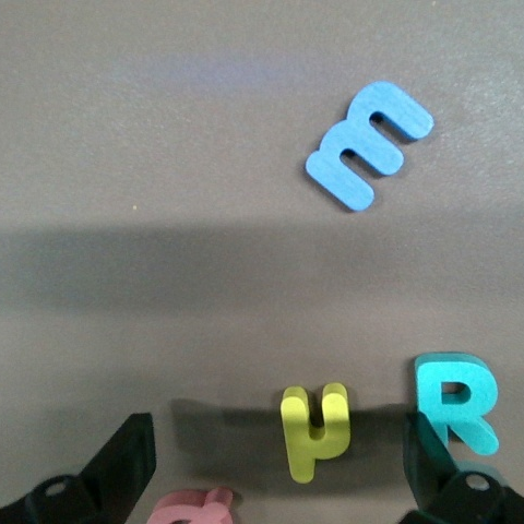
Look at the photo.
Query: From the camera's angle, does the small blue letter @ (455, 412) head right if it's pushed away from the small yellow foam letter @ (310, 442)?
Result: Yes.
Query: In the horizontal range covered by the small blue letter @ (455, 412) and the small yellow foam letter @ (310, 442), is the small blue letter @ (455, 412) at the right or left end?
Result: Right.
